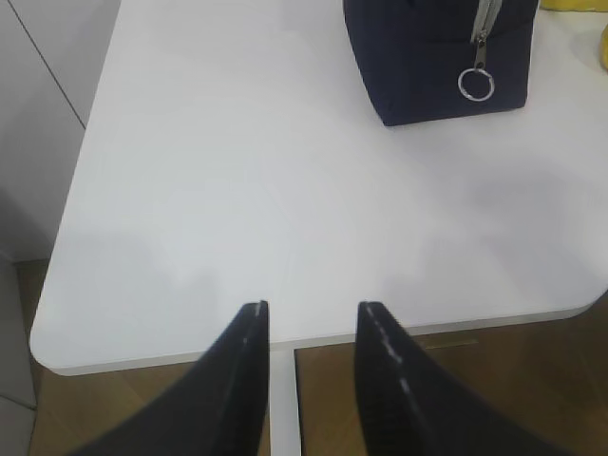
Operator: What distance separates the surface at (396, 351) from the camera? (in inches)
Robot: 3.6 inches
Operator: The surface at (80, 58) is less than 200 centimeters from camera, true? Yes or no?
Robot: yes
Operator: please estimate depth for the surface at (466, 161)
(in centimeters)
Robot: 42.2 centimeters
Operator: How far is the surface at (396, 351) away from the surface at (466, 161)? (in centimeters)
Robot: 36.3 centimeters
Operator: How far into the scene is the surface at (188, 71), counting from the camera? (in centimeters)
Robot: 53.2 centimeters
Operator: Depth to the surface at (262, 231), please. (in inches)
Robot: 15.5 inches
